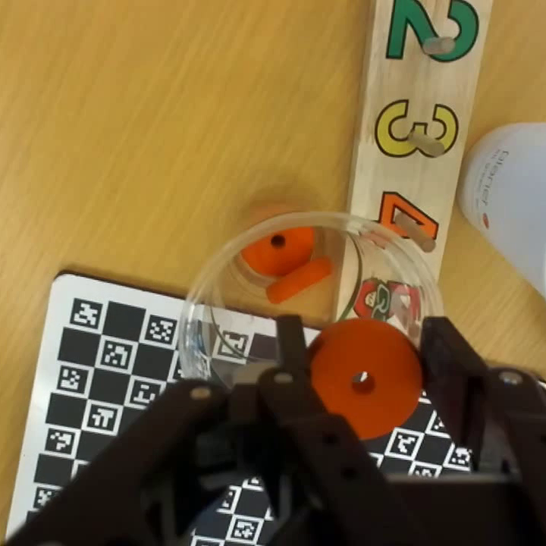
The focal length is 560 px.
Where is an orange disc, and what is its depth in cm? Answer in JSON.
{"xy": [368, 376], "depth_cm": 16.9}
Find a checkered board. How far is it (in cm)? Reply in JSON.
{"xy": [108, 366], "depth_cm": 30.3}
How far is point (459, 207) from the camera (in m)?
0.298
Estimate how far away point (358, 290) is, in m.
0.296
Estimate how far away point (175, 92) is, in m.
0.264
